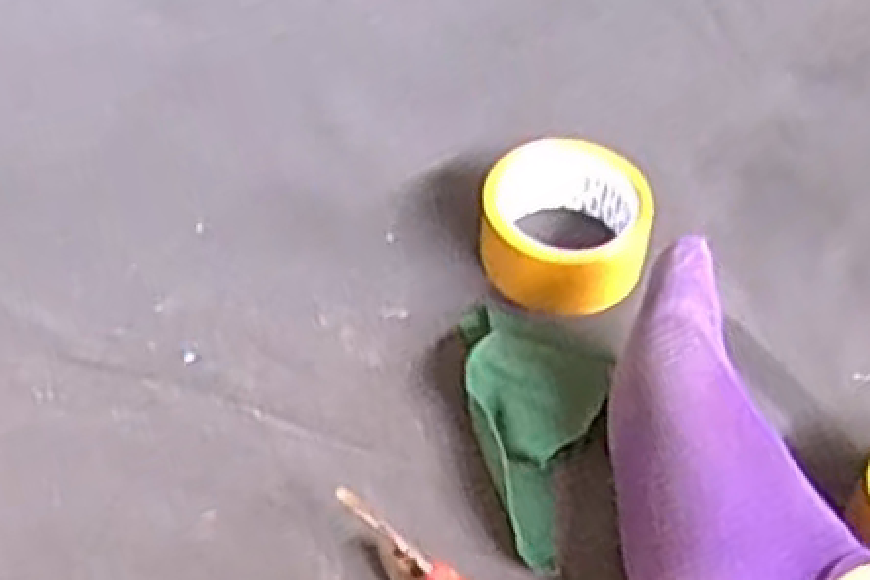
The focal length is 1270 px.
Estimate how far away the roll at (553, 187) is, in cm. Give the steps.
Edge pixels: (566, 137), (566, 317)
Physical size ≈ 10.1 cm
Size in pixels = 317 - 137 = 180 px
Depth = focal length · physical size / size in pixels = 1270 · 10.1 / 180 = 71.3 cm
